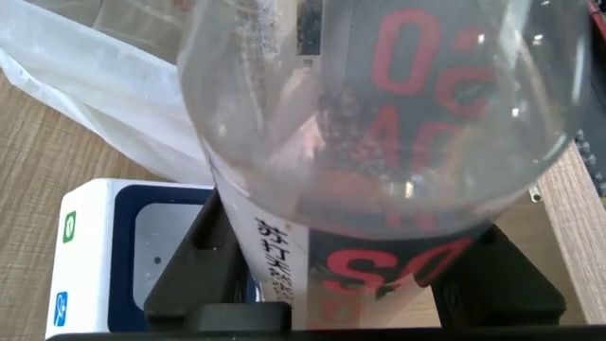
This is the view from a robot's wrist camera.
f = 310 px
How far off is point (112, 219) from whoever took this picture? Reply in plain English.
Seen from the camera, point (112, 219) lies at a depth of 17.4 centimeters.
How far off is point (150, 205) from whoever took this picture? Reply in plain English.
Seen from the camera, point (150, 205) lies at a depth of 19.0 centimeters.
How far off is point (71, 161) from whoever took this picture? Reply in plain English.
Seen from the camera, point (71, 161) lies at a depth of 21.6 centimeters.
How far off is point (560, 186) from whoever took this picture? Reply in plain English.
Seen from the camera, point (560, 186) lies at a depth of 18.2 centimeters.
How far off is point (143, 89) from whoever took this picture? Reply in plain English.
Seen from the camera, point (143, 89) lies at a depth of 16.5 centimeters.
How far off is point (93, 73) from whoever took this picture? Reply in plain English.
Seen from the camera, point (93, 73) lies at a depth of 15.4 centimeters.
